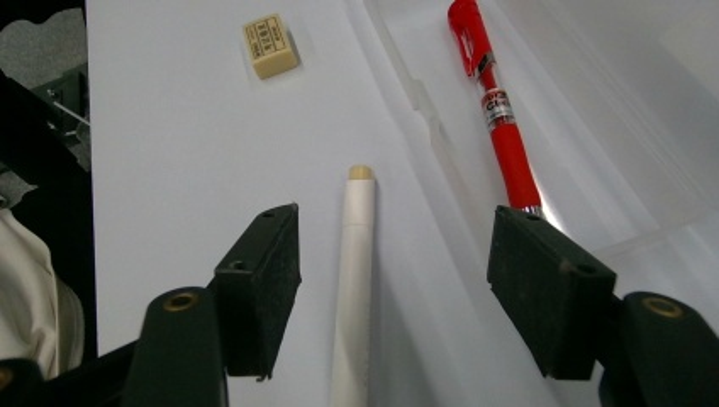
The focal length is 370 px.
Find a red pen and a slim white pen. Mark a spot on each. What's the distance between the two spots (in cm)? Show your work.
Red pen: pixel (499, 119), depth ≈ 15.8 cm
Slim white pen: pixel (353, 280), depth ≈ 14.0 cm
Difference across the image ≈ 9.0 cm
Depth difference = 15.8 − 14.0 = 1.8 cm
Distance = √(difference across the image² + depth difference²) = √(9.0² + 1.8²) = 9.2 cm
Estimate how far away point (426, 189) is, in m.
0.162
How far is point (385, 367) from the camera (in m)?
0.134
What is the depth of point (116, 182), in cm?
18.9
